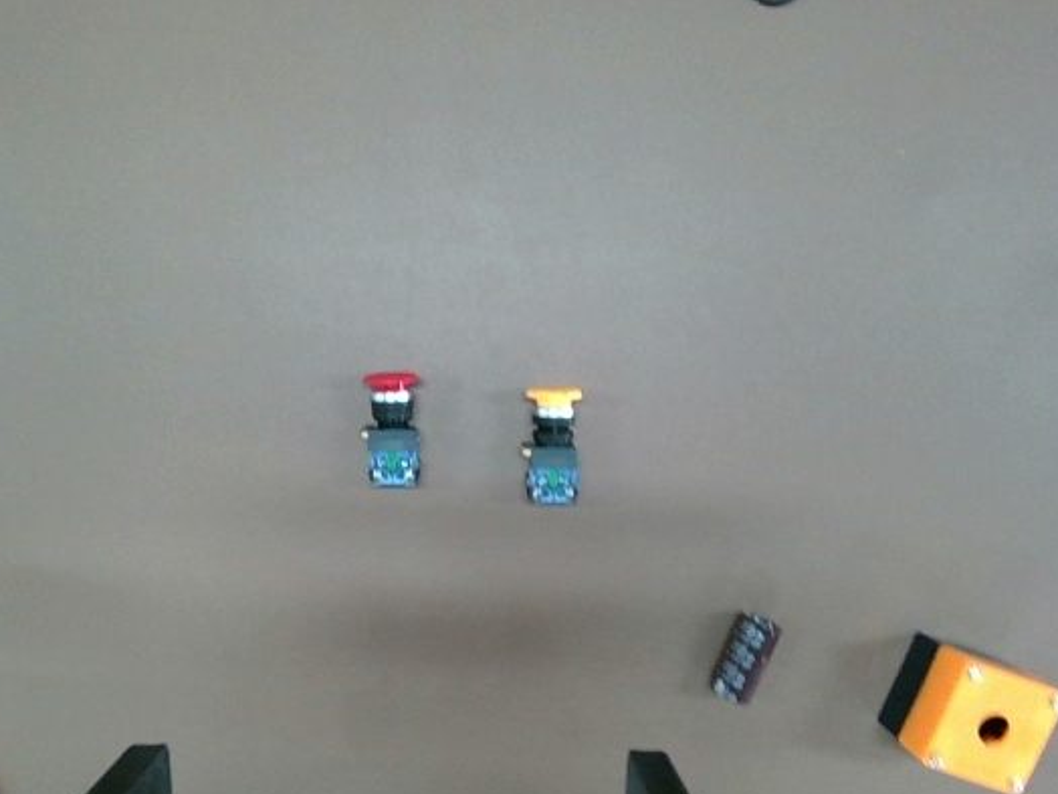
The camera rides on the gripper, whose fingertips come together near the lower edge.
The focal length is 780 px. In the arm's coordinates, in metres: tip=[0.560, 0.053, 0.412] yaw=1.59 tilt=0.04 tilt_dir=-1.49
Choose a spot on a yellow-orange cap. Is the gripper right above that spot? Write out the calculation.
Yellow-orange cap: pixel (552, 447)
Going straight down, the gripper lands at: (459, 500)
Error right in the picture ≈ 0.065 m
Error up in the picture ≈ 0.041 m
Picture right, in the arm's axes = (cos(yaw), sin(yaw)) = (cos(1.59), sin(1.59)) = (-0.019, 1.000)
Picture up, in the arm's axes = (-sin(yaw), cos(yaw)) = (-1.000, -0.019)
Move = error right × picture right + error up × picture up = 0.065 × (-0.019, 1.000) + 0.041 × (-1.000, -0.019) = (-0.042, 0.064) m
New position = tip + move = (0.560, 0.053) + (-0.042, 0.064) = (0.518, 0.117) m
Distance to move = √((-0.042)² + 0.064²) = 0.077 m
Lined up (within 0.02 m)? 0.077 ≥ 0.02, so no
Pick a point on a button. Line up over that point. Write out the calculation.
Button: pixel (392, 427)
Going straight down, the gripper lands at: (459, 500)
Error right in the picture ≈ -0.045 m
Error up in the picture ≈ 0.055 m
Picture right, in the arm's axes = (cos(yaw), sin(yaw)) = (cos(1.59), sin(1.59)) = (-0.019, 1.000)
Picture up, in the arm's axes = (-sin(yaw), cos(yaw)) = (-1.000, -0.019)
Move = error right × picture right + error up × picture up = -0.045 × (-0.019, 1.000) + 0.055 × (-1.000, -0.019) = (-0.054, -0.046) m
New position = tip + move = (0.560, 0.053) + (-0.054, -0.046) = (0.506, 0.007) m
Distance to move = √((-0.054)² + (-0.046)²) = 0.071 m
Lined up already (within 0.02 m)? 0.071 ≥ 0.02, so no
